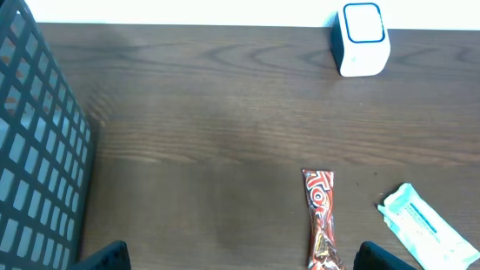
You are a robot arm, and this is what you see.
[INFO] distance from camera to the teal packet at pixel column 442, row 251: 37.2 centimeters
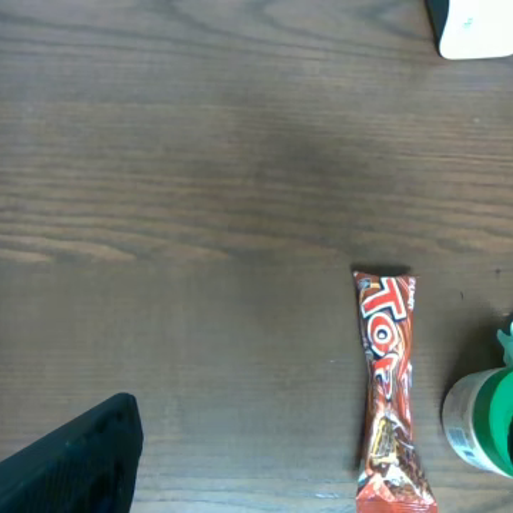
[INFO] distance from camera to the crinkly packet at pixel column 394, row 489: 29.1 centimeters
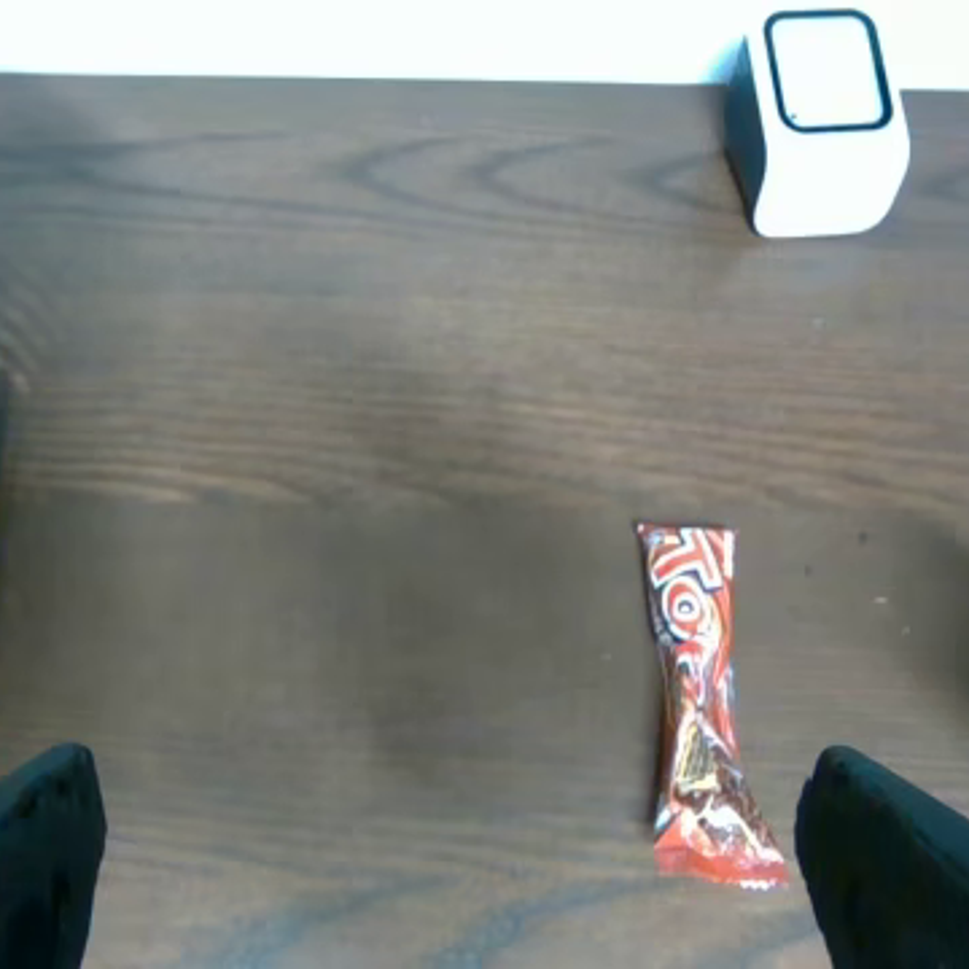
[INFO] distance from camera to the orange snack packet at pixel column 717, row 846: 35.3 centimeters
